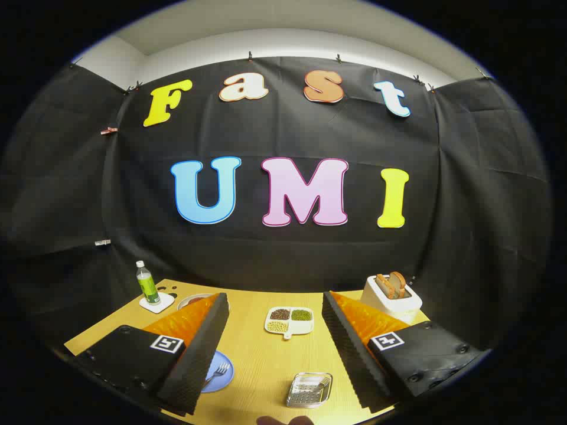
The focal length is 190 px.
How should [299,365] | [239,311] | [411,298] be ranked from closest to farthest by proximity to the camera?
[299,365], [411,298], [239,311]

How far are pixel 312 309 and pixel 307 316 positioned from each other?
7.3 centimetres

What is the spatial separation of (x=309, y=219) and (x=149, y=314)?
791 mm

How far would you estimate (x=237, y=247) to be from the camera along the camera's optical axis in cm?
81.2

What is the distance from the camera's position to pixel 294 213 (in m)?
0.799

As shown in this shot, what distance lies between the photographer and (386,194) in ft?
2.598

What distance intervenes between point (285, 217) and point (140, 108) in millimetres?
1115

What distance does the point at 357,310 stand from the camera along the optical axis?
104mm

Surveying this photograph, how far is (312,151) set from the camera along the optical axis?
0.774 metres

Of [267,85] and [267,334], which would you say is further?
[267,85]

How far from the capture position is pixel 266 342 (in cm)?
43.4

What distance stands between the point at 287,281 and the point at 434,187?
940mm

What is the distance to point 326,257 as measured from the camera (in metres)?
0.818

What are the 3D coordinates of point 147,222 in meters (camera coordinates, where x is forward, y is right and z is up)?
(0.800, -0.682, -0.052)

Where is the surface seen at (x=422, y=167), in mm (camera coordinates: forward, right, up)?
(778, 706, 268)

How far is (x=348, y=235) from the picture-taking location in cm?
80.9

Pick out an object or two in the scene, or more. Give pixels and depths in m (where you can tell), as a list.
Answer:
- white square coaster (157, 303): 0.565 m
- white boxy toaster (393, 298): 0.400 m
- silver metal fork (220, 372)
- small rectangular wire cutlery holder (309, 389)
- light wooden table (259, 353): 0.382 m
- round pale plate (191, 301)

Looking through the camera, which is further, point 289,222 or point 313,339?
point 289,222
